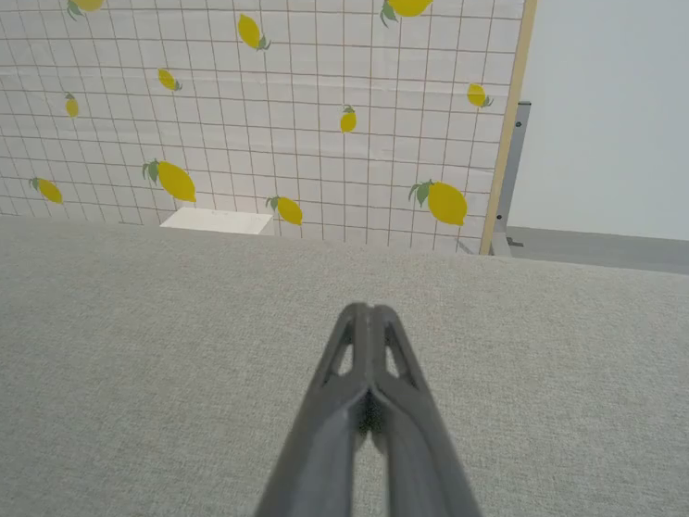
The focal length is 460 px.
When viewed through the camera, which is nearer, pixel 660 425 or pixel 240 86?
pixel 660 425

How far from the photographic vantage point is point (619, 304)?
36.4cm

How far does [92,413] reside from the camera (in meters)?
0.265

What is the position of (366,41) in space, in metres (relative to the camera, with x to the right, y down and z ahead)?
(0.039, -0.380, 0.812)

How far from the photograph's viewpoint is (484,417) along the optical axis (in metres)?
0.258

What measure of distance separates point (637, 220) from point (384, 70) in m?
0.690

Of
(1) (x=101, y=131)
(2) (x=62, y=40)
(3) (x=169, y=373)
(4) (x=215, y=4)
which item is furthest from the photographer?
(1) (x=101, y=131)

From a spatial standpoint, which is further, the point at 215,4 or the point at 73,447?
the point at 215,4

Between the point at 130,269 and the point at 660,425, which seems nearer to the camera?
the point at 660,425

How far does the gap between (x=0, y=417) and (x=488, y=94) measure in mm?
812

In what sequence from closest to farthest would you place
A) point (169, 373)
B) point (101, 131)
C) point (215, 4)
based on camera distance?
point (169, 373)
point (215, 4)
point (101, 131)

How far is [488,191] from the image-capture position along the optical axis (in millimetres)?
900

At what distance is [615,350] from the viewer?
311mm

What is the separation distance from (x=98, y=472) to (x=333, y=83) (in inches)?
30.28

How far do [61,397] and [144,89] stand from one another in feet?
2.681

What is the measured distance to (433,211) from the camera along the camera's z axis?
0.943 metres

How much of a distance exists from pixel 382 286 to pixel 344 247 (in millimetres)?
84

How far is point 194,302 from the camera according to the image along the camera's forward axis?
360 mm

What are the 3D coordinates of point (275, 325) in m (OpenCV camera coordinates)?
(-0.050, 0.049, 0.333)

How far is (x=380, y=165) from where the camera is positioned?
0.917 metres

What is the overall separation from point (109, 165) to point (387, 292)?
0.909m

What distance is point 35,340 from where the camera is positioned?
1.058ft

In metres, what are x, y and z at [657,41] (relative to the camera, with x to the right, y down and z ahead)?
(0.604, -0.418, 0.869)
